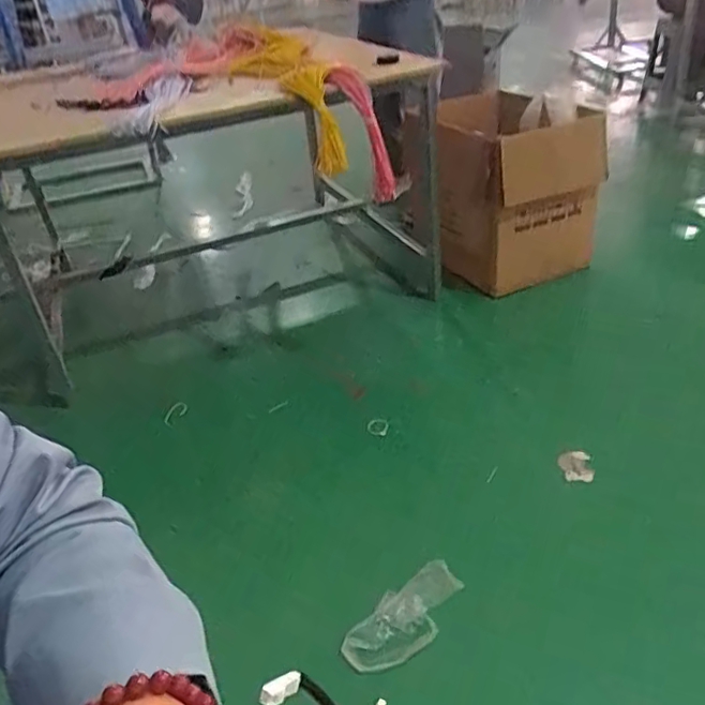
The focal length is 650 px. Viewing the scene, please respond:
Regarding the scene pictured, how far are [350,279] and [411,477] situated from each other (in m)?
0.74

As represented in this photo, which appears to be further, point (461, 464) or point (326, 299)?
point (326, 299)

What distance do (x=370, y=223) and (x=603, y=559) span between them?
1.44 metres

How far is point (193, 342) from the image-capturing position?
2.13m

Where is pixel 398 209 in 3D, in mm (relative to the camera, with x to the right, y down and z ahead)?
(170, -534, 2417)

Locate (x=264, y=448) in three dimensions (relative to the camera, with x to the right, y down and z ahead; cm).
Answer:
(-27.7, 30.1, 203.0)

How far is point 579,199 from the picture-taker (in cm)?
188.4

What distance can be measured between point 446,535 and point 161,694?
1.68 m

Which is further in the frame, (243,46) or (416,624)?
(243,46)

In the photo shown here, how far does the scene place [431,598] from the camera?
1184mm

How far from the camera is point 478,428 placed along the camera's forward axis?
70.16 inches

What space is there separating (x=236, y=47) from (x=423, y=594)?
182.4 cm

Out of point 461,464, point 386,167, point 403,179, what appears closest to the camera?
point 386,167

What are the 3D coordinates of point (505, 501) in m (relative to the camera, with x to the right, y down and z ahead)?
(0.415, 0.406, 1.758)

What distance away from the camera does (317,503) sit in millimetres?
1966

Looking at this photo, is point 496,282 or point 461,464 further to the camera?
point 496,282

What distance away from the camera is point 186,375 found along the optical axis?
214.1 cm

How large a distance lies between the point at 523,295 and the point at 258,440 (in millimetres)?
951

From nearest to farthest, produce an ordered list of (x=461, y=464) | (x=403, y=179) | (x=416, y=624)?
(x=416, y=624), (x=461, y=464), (x=403, y=179)

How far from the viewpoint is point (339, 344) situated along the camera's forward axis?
200.8cm

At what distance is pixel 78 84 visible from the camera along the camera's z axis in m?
1.92

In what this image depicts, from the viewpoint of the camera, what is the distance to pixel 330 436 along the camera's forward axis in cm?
193.8

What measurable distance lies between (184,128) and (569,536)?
152.5 cm
